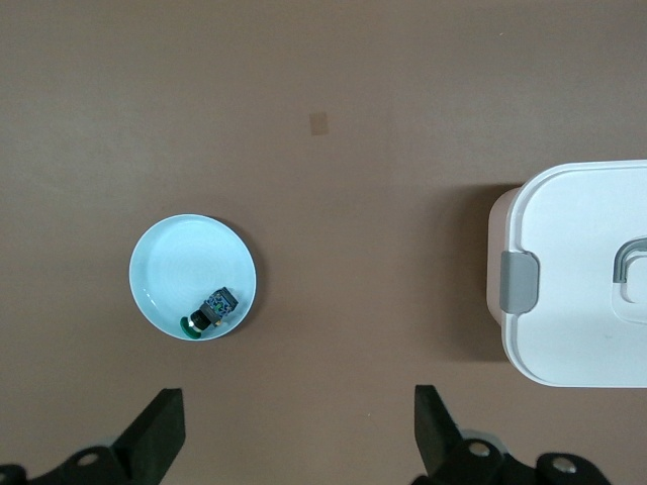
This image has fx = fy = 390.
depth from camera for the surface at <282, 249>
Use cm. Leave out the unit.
56.4
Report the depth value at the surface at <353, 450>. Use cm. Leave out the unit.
60.1
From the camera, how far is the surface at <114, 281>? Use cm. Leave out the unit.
58.4
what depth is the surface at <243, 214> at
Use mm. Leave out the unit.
561
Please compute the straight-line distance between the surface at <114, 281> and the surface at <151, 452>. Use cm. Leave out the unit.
53.2
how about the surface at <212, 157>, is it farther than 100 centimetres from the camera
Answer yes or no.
No
